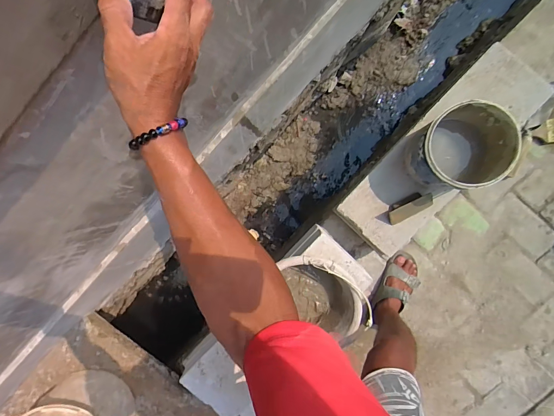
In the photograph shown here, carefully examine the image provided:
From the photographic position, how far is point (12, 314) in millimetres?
665

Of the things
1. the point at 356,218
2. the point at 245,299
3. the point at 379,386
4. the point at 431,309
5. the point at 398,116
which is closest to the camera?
the point at 245,299

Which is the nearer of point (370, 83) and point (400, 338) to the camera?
point (400, 338)

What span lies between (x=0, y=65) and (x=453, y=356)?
1.184 m

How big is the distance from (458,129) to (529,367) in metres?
0.715

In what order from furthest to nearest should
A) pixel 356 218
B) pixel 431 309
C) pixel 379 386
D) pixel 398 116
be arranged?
pixel 398 116 > pixel 431 309 > pixel 356 218 > pixel 379 386

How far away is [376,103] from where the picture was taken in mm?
1269

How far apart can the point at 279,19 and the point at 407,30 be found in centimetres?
85.3

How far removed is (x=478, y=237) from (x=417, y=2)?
88.3cm

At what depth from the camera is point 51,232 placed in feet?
1.778

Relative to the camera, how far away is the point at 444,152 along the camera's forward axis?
73.9 centimetres

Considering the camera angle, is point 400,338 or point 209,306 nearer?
point 209,306

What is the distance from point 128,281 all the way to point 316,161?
32.19 inches

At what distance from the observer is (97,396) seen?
0.916 metres

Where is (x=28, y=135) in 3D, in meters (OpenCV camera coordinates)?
(-0.277, -0.080, 0.362)

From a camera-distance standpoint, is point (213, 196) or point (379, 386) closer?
point (213, 196)

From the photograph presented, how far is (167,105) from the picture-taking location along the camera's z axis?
288mm

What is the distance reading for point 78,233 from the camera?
0.624 m

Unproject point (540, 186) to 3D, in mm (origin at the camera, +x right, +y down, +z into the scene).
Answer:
(755, -62, 930)

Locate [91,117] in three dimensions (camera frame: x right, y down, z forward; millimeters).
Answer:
(-236, -115, 414)

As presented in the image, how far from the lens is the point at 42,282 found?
66.4cm

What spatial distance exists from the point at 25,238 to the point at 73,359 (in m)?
0.715

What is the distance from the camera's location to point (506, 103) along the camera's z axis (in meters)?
0.796
